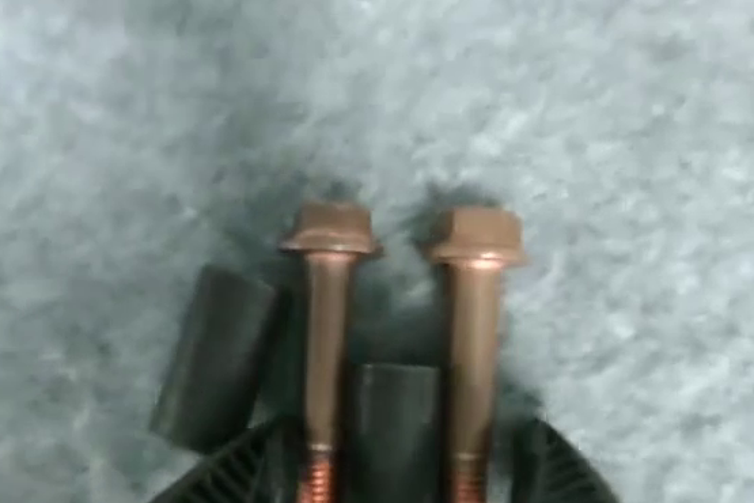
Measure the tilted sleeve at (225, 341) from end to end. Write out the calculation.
Real size ≈ 3.3 cm
Endpoints: (187, 449), (248, 279)
Size in pixels = √((248 − 187)² + (449 − 279)²) = 181 px
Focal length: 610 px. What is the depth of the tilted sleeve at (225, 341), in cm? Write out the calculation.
Distance = focal length × real size ÷ size in pixels = 610 × 3.3 ÷ 181 = 11.1 cm
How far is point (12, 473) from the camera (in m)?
0.13
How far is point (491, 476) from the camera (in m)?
0.12
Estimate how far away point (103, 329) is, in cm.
12.7
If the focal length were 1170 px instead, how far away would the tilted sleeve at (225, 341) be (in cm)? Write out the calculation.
Distance = focal length × real size ÷ size in pixels = 1170 × 3.3 ÷ 181 = 21.3 cm
